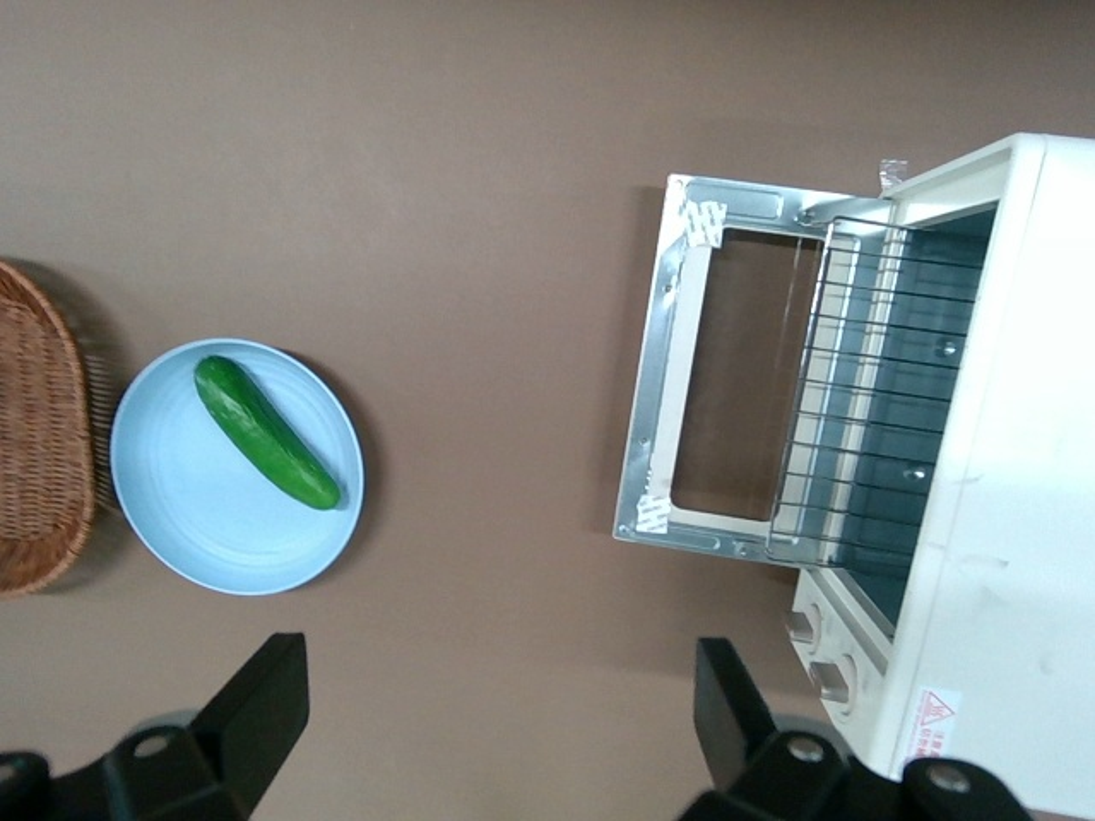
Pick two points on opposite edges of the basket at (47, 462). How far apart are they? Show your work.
Actual size ≈ 25.3 cm
Opposite edges: (47, 300), (47, 584)
Size in pixels = 584 - 300 = 284 px
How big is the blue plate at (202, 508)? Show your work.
Actual size ≈ 22.7 cm
Opposite edges: (237, 339), (237, 592)
Size in pixels = 592 - 339 = 253 px
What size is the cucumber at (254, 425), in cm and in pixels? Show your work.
Actual size ≈ 15.8 cm
Opposite edges: (201, 360), (322, 509)
Size in pixels = √((322 - 201)² + (509 - 360)²) = 192 px
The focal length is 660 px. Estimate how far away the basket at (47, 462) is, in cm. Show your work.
Distance = focal length · actual size / size in pixels = 660 · 25.3 / 284 = 58.8 cm
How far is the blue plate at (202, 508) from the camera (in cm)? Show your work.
Distance = focal length · actual size / size in pixels = 660 · 22.7 / 253 = 59.2 cm
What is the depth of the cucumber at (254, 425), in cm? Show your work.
Distance = focal length · actual size / size in pixels = 660 · 15.8 / 192 = 54.3 cm
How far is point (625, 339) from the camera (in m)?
0.551
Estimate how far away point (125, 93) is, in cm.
54.2
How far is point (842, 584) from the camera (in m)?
0.455
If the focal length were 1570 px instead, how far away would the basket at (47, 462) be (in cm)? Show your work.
Distance = focal length · actual size / size in pixels = 1570 · 25.3 / 284 = 139.9 cm
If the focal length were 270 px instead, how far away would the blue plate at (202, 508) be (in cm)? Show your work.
Distance = focal length · actual size / size in pixels = 270 · 22.7 / 253 = 24.2 cm
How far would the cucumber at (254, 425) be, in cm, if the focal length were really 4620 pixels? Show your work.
Distance = focal length · actual size / size in pixels = 4620 · 15.8 / 192 = 380.2 cm
